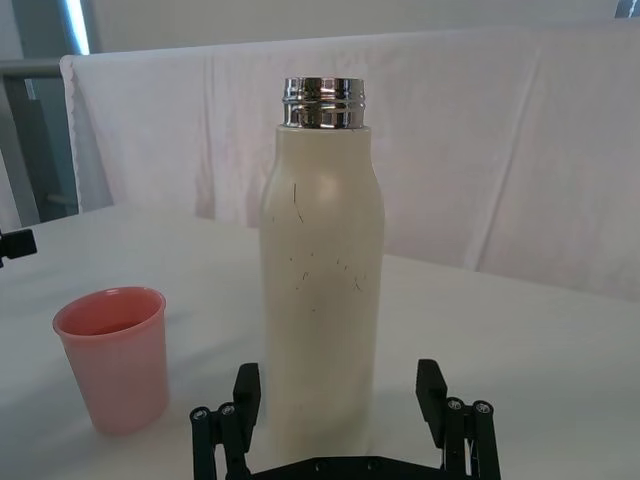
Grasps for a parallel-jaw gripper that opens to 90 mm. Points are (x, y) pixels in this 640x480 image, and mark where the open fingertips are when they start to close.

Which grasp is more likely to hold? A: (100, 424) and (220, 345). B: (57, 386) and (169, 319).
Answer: B

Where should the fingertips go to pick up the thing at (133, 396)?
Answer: [[41, 367], [184, 329]]

